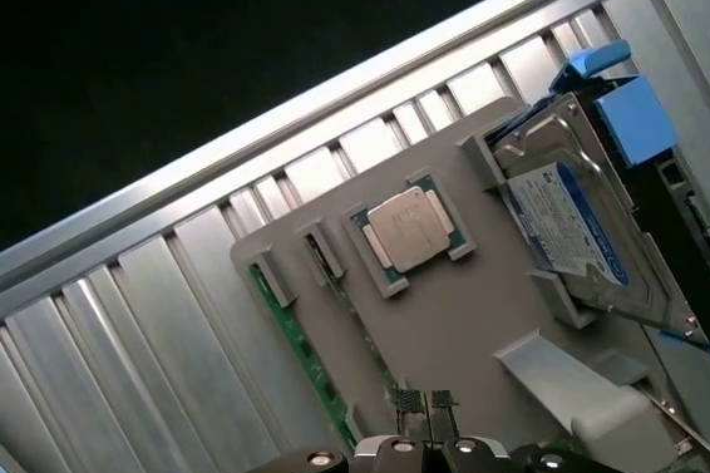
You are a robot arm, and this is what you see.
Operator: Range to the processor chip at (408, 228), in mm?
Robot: 297 millimetres
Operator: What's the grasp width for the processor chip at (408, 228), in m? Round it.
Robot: 0.05 metres
